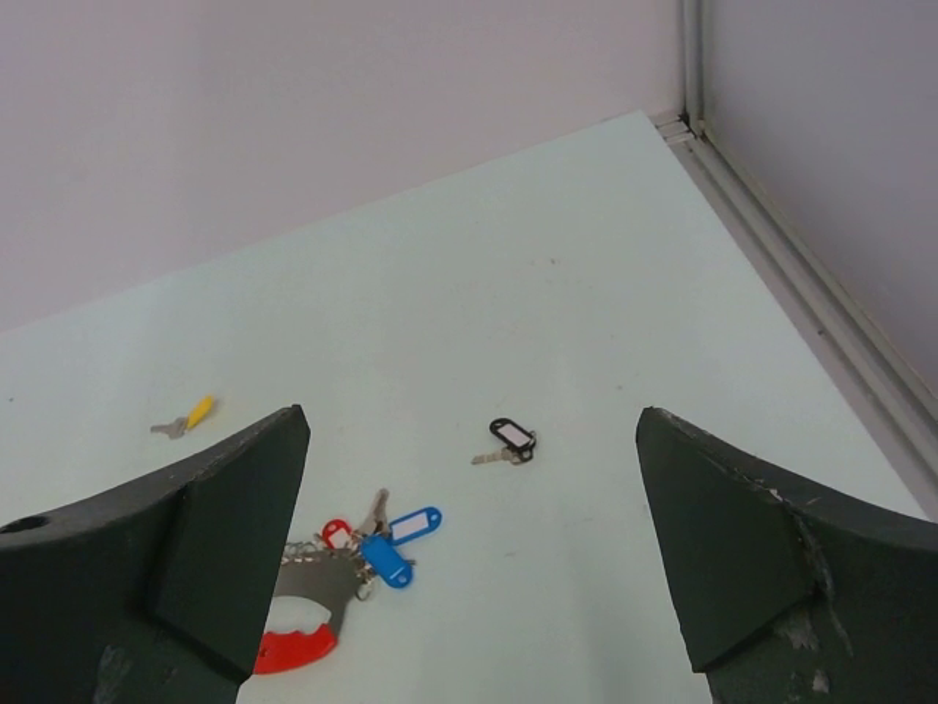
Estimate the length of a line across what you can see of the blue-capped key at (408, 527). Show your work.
Real size ≈ 4.1 cm
Edges: (392, 534), (439, 515)
Size in pixels = √((439 - 392)² + (534 - 515)²) = 51 px
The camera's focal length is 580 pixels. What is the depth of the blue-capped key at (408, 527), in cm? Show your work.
Depth = focal length · real size / size in pixels = 580 · 4.1 / 51 = 46.6 cm
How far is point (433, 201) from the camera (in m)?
0.74
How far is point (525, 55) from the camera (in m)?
0.67
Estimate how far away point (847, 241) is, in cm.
49.2
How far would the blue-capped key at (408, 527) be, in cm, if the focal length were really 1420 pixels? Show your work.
Depth = focal length · real size / size in pixels = 1420 · 4.1 / 51 = 114.2 cm
